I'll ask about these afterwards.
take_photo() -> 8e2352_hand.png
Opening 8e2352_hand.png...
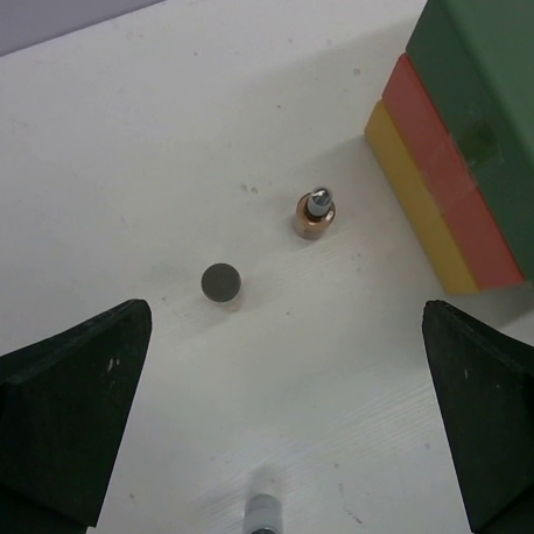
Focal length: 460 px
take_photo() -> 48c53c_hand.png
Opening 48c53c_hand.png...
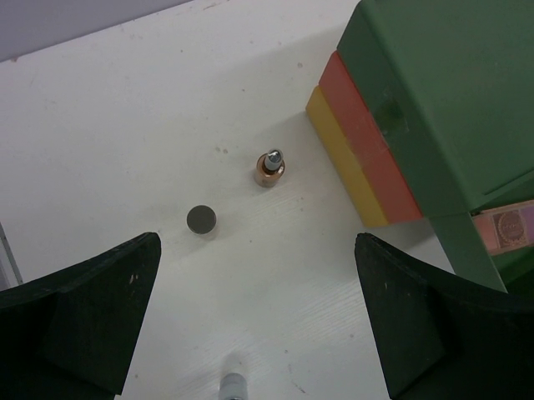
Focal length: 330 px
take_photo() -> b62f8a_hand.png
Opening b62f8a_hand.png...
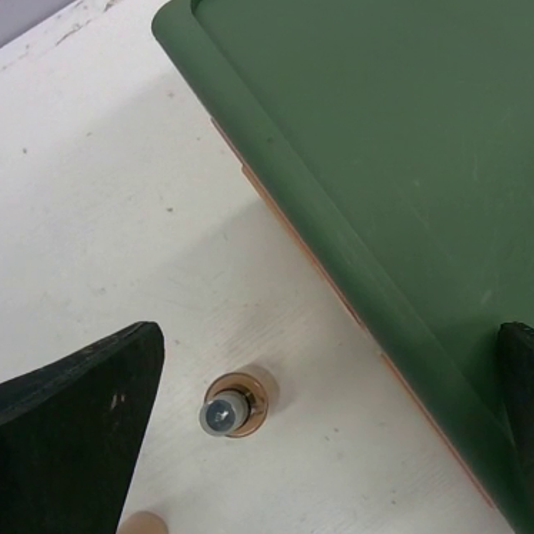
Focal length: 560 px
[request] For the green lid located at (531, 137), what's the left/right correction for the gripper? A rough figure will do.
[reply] Right: 57 mm
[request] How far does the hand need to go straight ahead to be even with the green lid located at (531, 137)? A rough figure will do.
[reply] Around 46 mm
